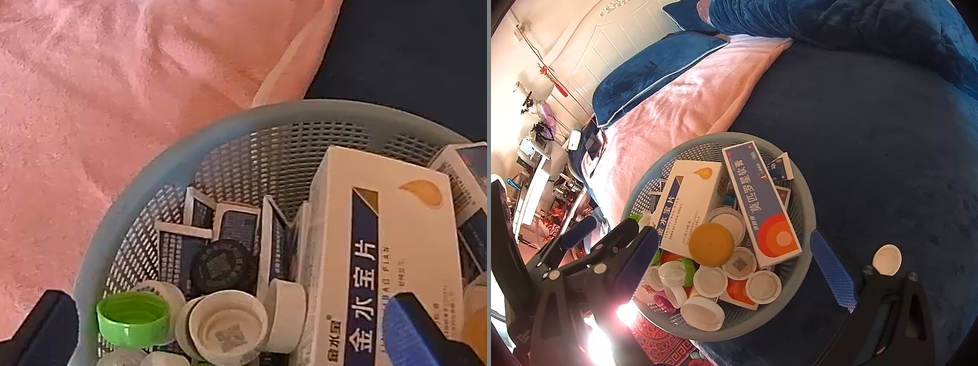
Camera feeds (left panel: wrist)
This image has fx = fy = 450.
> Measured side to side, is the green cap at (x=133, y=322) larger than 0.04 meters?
nope
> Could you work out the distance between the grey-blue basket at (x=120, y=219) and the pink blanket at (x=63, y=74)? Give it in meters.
approximately 0.222 meters
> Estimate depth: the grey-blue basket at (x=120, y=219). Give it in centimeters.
approximately 20.1 centimeters
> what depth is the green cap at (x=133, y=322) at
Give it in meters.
approximately 0.162 meters
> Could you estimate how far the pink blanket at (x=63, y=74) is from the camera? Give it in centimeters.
approximately 36.6 centimeters
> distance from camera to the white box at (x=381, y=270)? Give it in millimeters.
approximately 162 millimeters
